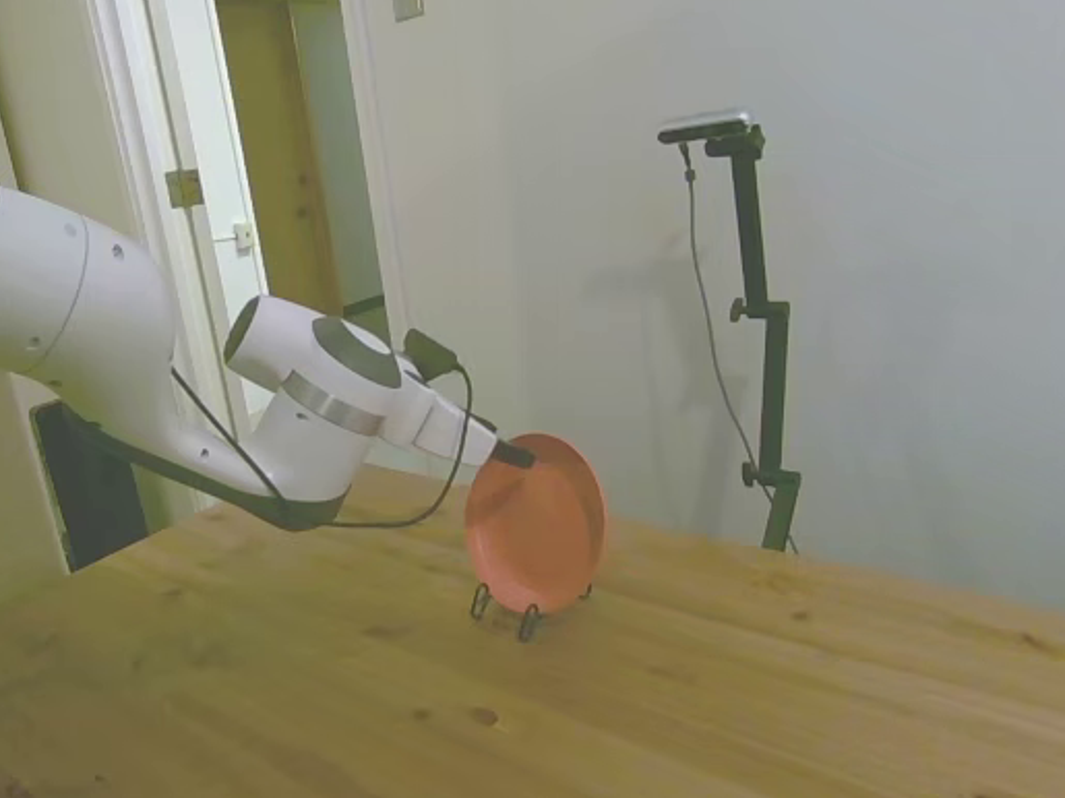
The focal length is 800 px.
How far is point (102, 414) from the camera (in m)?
0.547
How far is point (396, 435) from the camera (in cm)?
75.2
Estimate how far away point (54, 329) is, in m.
0.487
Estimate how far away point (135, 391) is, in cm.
54.5
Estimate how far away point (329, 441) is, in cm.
66.2
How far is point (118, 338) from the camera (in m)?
0.513
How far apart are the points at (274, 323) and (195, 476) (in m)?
0.155
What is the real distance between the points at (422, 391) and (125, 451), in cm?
27.3
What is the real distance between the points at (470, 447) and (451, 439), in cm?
2.2
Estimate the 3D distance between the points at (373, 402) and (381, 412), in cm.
1.7
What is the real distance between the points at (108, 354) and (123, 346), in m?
0.010
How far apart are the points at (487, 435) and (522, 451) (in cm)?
10.6
